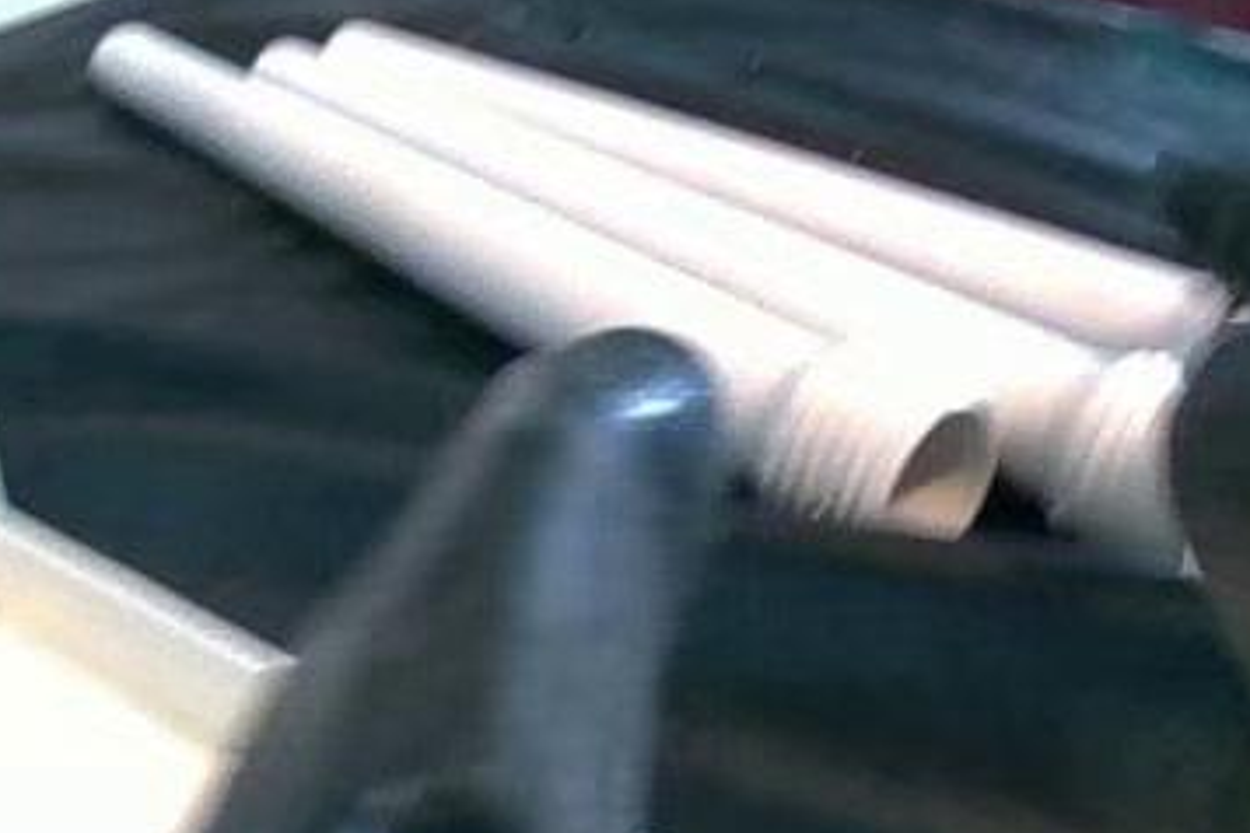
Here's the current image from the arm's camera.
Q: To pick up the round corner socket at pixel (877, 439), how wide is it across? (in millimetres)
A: Around 56 mm, I'd say.
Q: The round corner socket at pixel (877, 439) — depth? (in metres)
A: Roughly 0.336 m.
